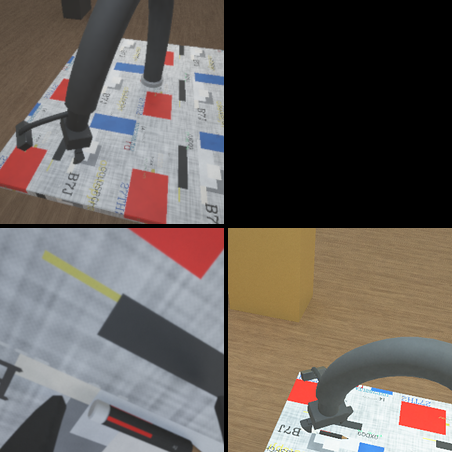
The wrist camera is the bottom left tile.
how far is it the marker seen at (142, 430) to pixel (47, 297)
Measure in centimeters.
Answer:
About 9.0 cm
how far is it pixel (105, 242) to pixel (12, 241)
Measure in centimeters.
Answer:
About 3.8 cm
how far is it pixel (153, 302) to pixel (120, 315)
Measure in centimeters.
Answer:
About 1.7 cm
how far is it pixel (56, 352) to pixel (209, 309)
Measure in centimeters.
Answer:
About 8.0 cm
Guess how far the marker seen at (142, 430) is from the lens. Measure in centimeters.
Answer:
About 13.8 cm
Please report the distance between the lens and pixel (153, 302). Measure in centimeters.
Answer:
About 11.0 cm
